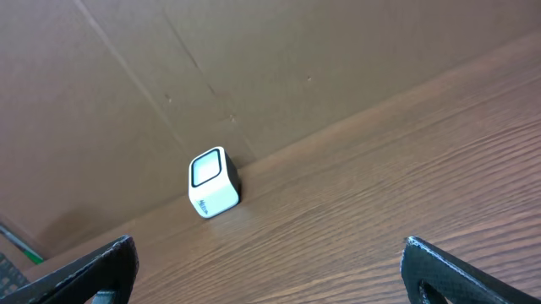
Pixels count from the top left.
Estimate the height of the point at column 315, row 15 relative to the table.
Approx. 21.9 centimetres
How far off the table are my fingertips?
Approx. 18.9 centimetres
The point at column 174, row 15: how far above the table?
Approx. 35.5 centimetres
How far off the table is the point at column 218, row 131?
Approx. 10.4 centimetres
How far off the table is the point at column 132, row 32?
Approx. 37.4 centimetres
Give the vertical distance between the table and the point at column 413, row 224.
Approx. 0.0 centimetres
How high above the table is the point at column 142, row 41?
Approx. 35.0 centimetres
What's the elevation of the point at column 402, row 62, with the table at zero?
Approx. 5.6 centimetres
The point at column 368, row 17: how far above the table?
Approx. 16.7 centimetres
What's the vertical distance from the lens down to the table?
Approx. 25.2 centimetres
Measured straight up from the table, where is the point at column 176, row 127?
Approx. 16.0 centimetres
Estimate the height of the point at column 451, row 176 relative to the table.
Approx. 0.0 centimetres
